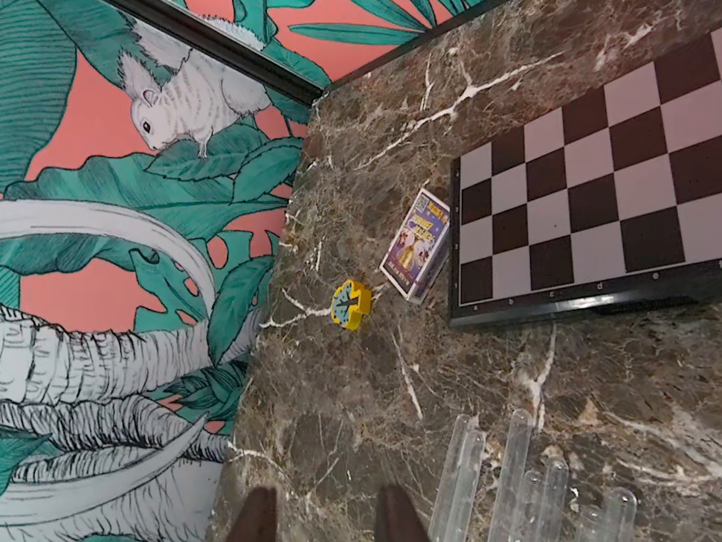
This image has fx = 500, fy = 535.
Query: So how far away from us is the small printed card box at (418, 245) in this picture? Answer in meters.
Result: 0.481
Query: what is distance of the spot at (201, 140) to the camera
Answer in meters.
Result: 0.739
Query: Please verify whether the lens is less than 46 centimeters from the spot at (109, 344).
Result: no
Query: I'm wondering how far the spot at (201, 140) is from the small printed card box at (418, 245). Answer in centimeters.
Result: 42.9
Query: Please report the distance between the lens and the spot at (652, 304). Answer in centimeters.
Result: 30.9
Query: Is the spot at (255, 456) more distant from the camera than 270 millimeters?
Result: yes
